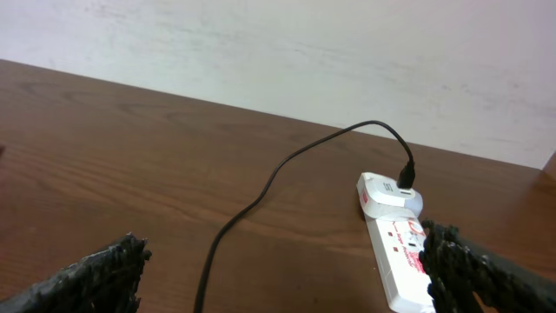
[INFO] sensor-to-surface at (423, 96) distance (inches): 23
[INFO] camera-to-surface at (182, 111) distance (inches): 22
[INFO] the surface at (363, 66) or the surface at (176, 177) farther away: surface at (363, 66)
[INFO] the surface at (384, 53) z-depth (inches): 21
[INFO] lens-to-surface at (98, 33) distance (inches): 23
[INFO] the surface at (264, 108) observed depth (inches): 24
